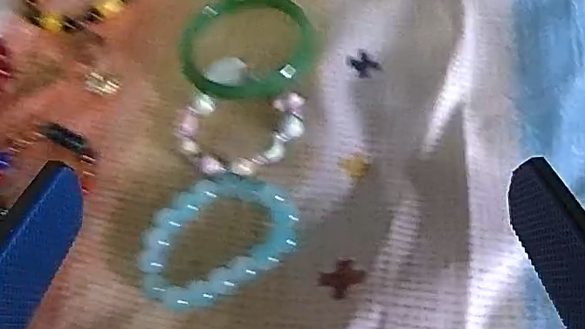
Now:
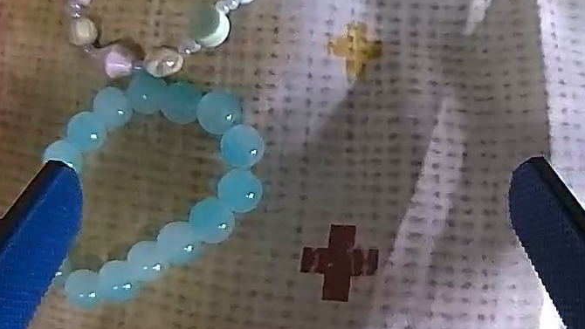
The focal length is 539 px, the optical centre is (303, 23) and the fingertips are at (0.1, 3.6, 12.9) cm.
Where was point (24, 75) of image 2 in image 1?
[141, 171]
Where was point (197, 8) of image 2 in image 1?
[262, 138]
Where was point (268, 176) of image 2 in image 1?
[299, 234]
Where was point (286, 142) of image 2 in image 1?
[311, 216]
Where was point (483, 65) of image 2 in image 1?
[430, 175]
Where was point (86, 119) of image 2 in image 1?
[186, 197]
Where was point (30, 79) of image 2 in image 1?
[146, 174]
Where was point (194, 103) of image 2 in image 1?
[256, 190]
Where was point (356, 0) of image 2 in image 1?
[357, 139]
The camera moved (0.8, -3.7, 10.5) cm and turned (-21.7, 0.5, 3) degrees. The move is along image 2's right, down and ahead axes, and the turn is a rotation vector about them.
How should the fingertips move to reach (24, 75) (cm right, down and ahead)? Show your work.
Match in image 1: (141, 171)
Lens distortion: too large to triangulate
Depth ≈ 15.2 cm
Right of the camera ≈ -8.8 cm
Down from the camera ≈ 1.6 cm
Offset = (right, down, depth) − fingertips = (-8.8, 1.6, 15.2) − (0.1, 3.6, 12.9) = (-8.9, -2.0, 2.3) cm
Between the fingers? no
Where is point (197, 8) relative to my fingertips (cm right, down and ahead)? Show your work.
Match in image 1: (262, 138)
Lens distortion: small
Corrected for the turn = (262, 138) rotated by (21.7, -0.5, -3) degrees = (258, -66)
Disparity in y = -66 − 8 = -74 px
Pixels from centre = -66 − 23 = -89 px
Depth = (focal length × move down − pixels from centre × move ahead) / disparity = (539 × (-3.7) − (-89) × 10.5) / (-74) = (-1994.3 − (-934.5)) / (-74) = -1059.8 / (-74) = 14.3 cm
Right of the camera = (x − centre x) × depth / focal length = (197 − 303) × 14.3 / 539 = -2.8 cm
Down from the camera = (y − centre y) × depth / focal length = (8 − 23) × 14.3 / 539 = -0.4 cm
Offset = (right, down, depth) − fingertips = (-2.8, -0.4, 14.3) − (0.1, 3.6, 12.9) = (-2.9, -4.0, 1.4) cm
Between the fingers? no
